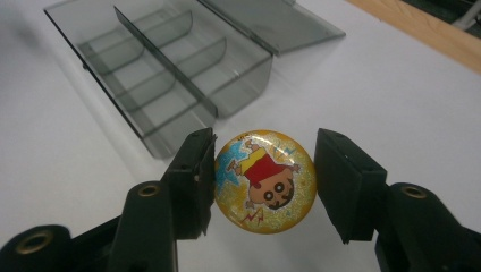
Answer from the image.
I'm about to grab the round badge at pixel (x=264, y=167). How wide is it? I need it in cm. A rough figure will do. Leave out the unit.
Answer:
4
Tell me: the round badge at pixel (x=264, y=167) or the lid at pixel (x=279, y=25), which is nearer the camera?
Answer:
round badge
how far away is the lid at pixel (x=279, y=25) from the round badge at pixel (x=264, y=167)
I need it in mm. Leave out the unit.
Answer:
253
